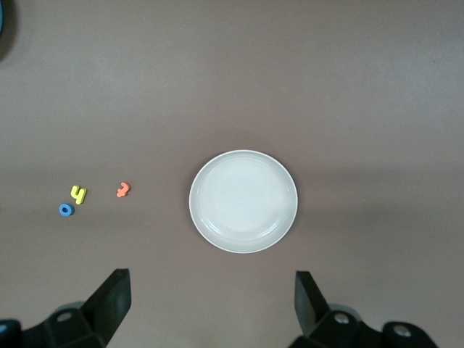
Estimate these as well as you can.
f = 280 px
1. Tell me the sideways distance I'd have to cover to line up with the beige plate at (243,201).
A) left: 34 mm
B) right: 34 mm
B)
2. How far must the jaws travel forward to reach the level of the beige plate at (243,201)?
A) 369 mm
B) 172 mm
A)
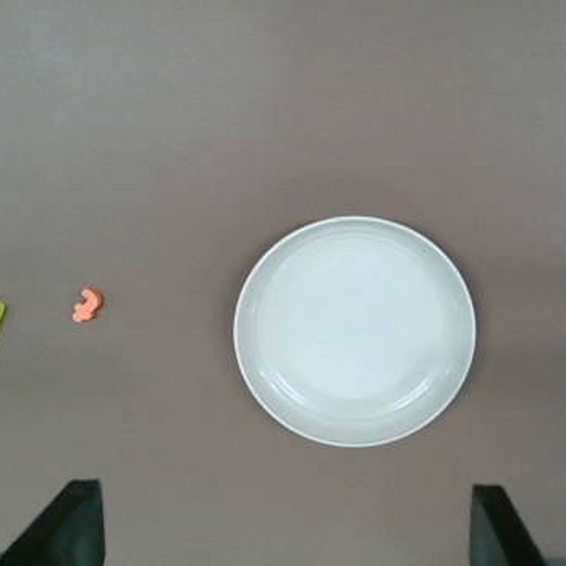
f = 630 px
3. Tell me the sideways distance I'd have to cover to line up with the beige plate at (353,329).
A) left: 31 mm
B) right: 31 mm
B)
4. How far must the jaws travel forward to reach the level of the beige plate at (353,329)?
A) 143 mm
B) 593 mm
C) 229 mm
D) 369 mm
D)
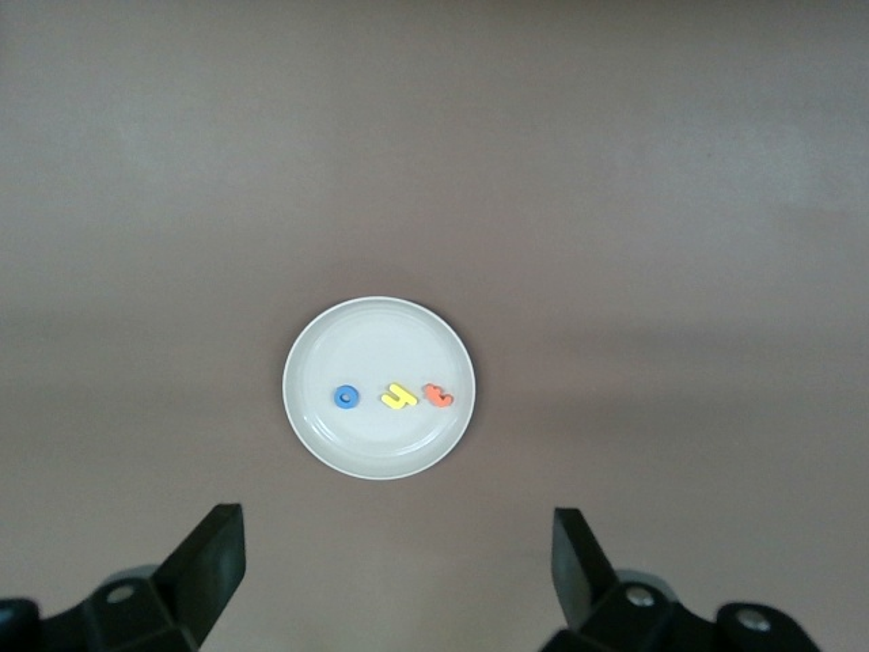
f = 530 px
5. Tell me the sideways distance I'd have to cover to line up with the beige plate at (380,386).
A) left: 46 mm
B) right: 46 mm
A)
6. How far must the jaws travel forward to reach the level of the beige plate?
A) 1563 mm
B) 788 mm
C) 397 mm
C)
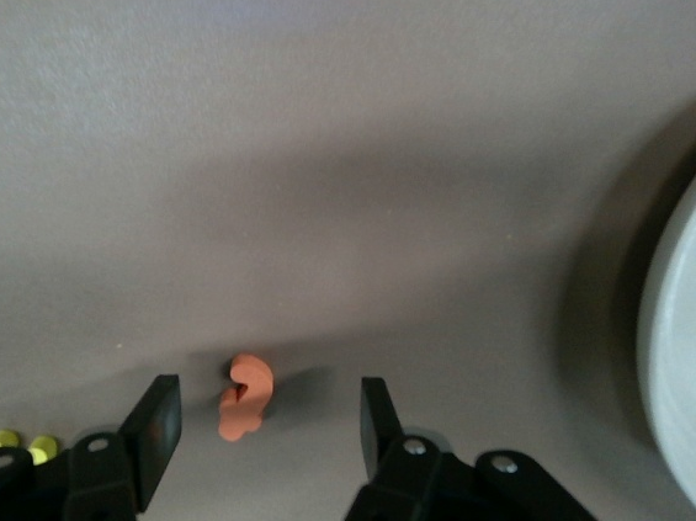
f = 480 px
7. Tell me the sideways distance I'd have to cover to line up with the beige plate at (673,336).
A) left: 131 mm
B) right: 131 mm
B)
